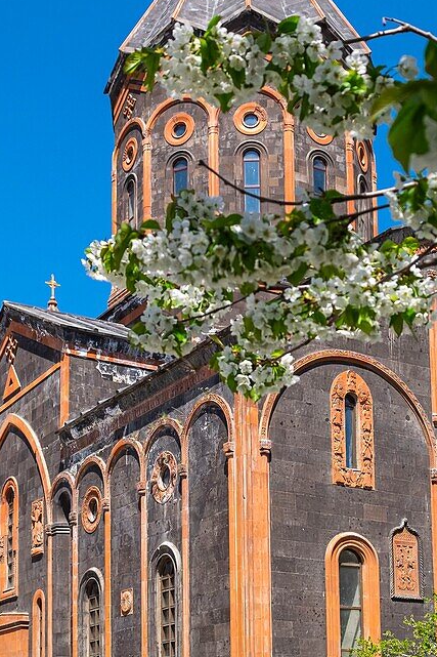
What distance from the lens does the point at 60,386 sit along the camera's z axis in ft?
94.3

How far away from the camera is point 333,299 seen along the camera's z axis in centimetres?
760

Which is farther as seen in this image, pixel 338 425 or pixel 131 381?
pixel 131 381

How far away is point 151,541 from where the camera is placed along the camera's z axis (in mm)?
24025

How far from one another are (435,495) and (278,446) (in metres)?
3.34

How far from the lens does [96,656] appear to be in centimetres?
2609

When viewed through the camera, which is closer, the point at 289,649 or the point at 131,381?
the point at 289,649

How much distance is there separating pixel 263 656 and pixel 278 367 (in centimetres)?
1312

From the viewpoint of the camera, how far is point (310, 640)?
21075 millimetres

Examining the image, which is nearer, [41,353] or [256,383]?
[256,383]

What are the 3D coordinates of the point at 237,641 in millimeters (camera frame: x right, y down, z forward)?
(300, 4747, 20696)

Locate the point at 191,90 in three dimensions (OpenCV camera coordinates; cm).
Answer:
(-14, -124, 704)

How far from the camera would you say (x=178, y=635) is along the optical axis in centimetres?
2246

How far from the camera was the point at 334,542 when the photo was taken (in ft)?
71.3

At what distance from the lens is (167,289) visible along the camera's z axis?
25.7 feet

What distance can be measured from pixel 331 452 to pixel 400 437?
1.51 metres

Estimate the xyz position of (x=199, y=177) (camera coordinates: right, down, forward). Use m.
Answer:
(-0.41, -3.18, 28.47)

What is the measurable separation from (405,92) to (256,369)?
341cm

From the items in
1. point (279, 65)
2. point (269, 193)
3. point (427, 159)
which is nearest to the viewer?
point (427, 159)

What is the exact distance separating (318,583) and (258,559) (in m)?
1.19

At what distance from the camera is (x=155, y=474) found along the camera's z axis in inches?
951

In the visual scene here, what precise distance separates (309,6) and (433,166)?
25808 mm

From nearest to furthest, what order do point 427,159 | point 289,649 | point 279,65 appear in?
point 427,159 < point 279,65 < point 289,649
